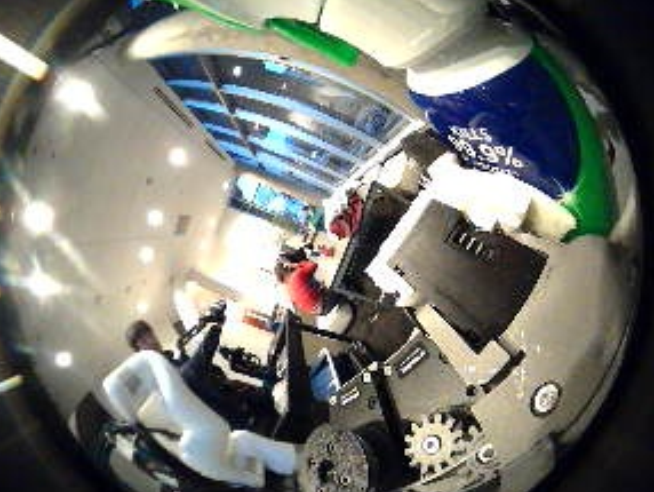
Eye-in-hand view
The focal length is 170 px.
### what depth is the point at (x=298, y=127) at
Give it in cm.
The point at (x=298, y=127) lies at roughly 302.0 cm from the camera.

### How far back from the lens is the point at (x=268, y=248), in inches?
The range from the camera to the point at (x=268, y=248) is 245.8 in.

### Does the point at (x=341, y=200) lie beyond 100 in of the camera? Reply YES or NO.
NO.

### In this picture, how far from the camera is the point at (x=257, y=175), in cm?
The camera is separated from the point at (x=257, y=175) by 573.3 cm.

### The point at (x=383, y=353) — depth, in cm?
Seen from the camera, the point at (x=383, y=353) lies at a depth of 120.4 cm.

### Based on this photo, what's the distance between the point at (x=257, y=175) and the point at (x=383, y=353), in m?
The straight-line distance between the point at (x=257, y=175) and the point at (x=383, y=353) is 6.382 m.

